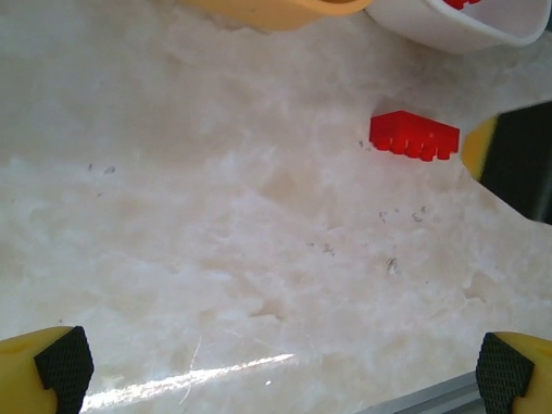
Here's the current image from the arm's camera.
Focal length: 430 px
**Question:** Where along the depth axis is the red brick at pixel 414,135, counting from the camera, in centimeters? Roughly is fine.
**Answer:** 30 centimetres

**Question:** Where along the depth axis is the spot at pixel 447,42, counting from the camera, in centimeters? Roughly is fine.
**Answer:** 32 centimetres

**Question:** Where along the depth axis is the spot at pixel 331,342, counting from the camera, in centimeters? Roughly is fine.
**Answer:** 30 centimetres

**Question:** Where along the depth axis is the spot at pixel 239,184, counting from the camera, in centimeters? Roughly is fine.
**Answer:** 27 centimetres

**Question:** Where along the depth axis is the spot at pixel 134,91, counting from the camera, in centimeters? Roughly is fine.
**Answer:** 24 centimetres

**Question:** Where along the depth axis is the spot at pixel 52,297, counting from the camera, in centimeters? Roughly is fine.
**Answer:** 22 centimetres

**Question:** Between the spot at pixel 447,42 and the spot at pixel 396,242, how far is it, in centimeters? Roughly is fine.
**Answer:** 16 centimetres

